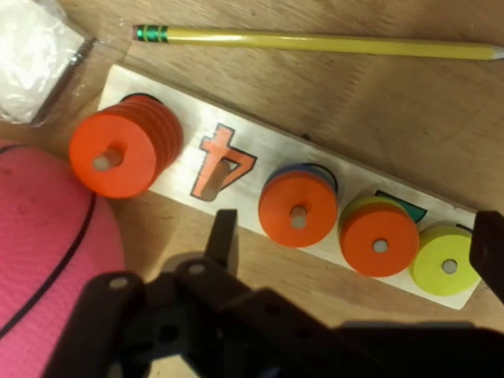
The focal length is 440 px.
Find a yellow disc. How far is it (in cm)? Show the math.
Position in the image: (436, 279)
Edge pixels: (434, 224), (448, 297)
Size in pixels = √((448 - 434)² + (297 - 224)²) = 74 px
Physical size ≈ 3.8 cm
Distance from the camera = focal length × physical size / size in pixels = 440 × 3.8 / 74 = 22.6 cm
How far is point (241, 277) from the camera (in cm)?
25.0
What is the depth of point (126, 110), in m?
0.176
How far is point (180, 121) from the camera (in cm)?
21.2
